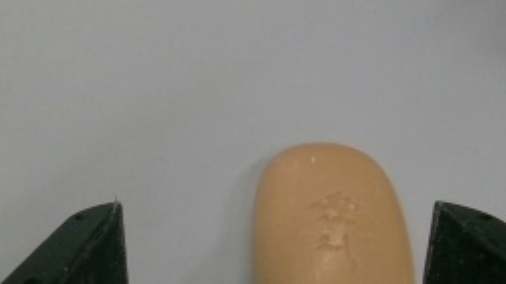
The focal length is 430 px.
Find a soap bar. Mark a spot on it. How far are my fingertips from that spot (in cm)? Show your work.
Where the fingertips would meet: pixel (267, 233), depth ≈ 11.4 cm
Soap bar: pixel (334, 267), depth ≈ 14.6 cm
Ahead = object depth - fingertip depth = 14.6 - 11.4 = 3.2 cm
Right of the fingertips ≈ 2.5 cm
Down from the fingertips ≈ 1.4 cm
Distance = √(ahead² + right² + down²) = √(3.2² + 2.5² + 1.4²) = 4.3 cm
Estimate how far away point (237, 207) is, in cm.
18.5
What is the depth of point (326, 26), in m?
0.245
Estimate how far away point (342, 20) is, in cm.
24.8
